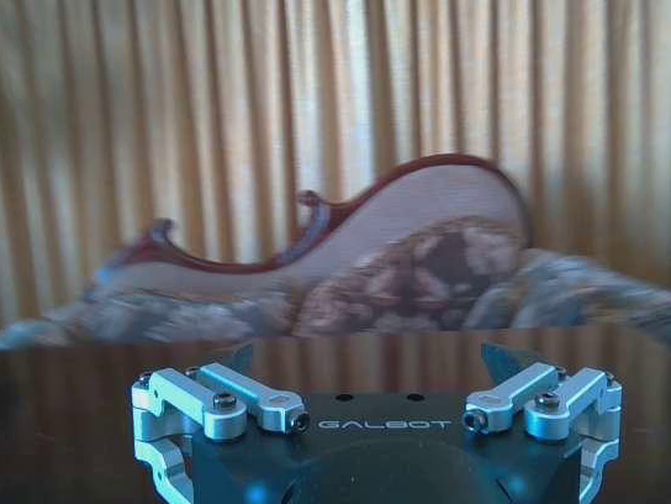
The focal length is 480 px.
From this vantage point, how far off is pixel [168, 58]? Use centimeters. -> 226.3 centimeters
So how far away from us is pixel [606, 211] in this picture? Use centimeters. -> 227.0 centimeters
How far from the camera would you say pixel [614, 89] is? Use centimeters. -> 221.2 centimeters
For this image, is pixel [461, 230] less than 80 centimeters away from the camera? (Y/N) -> N
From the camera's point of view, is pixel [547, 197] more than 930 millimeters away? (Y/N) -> Y
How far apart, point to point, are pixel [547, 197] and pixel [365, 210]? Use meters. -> 1.053 meters
